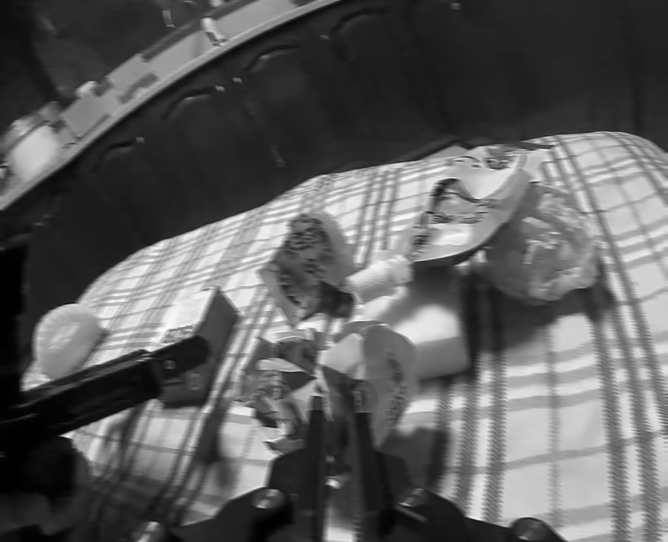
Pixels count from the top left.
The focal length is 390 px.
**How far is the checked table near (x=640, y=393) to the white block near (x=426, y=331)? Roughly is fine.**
The segment joining the checked table near (x=640, y=393) and the white block near (x=426, y=331) has a length of 10 centimetres.

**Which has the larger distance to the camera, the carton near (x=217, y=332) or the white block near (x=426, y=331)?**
Of the carton near (x=217, y=332) and the white block near (x=426, y=331), the one sitting further away is the carton.

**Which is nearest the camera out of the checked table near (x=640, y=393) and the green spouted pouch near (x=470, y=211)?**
In the depth comparison of the checked table near (x=640, y=393) and the green spouted pouch near (x=470, y=211), the closer one is the checked table.

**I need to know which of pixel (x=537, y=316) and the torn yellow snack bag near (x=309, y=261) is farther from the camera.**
Of pixel (x=537, y=316) and the torn yellow snack bag near (x=309, y=261), the camera is farther from the torn yellow snack bag near (x=309, y=261).

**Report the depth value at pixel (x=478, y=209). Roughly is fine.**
Pixel (x=478, y=209) appears at a camera distance of 18 centimetres.

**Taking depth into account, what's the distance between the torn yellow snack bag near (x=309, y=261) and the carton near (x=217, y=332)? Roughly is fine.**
The Euclidean distance from the torn yellow snack bag near (x=309, y=261) to the carton near (x=217, y=332) measures 9 centimetres.

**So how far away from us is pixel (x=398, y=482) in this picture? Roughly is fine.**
From the look of it, pixel (x=398, y=482) is 8 centimetres from the camera.

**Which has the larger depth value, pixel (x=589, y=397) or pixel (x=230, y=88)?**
Comparing pixel (x=589, y=397) with pixel (x=230, y=88), the object at greater depth is pixel (x=230, y=88).

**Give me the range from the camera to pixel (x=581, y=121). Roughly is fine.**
Along the camera's viewing axis, pixel (x=581, y=121) is 76 centimetres out.

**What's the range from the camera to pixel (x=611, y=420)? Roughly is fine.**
Pixel (x=611, y=420) has a depth from the camera of 12 centimetres.

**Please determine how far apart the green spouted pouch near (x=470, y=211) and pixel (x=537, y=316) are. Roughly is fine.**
The green spouted pouch near (x=470, y=211) and pixel (x=537, y=316) are 6 centimetres apart.

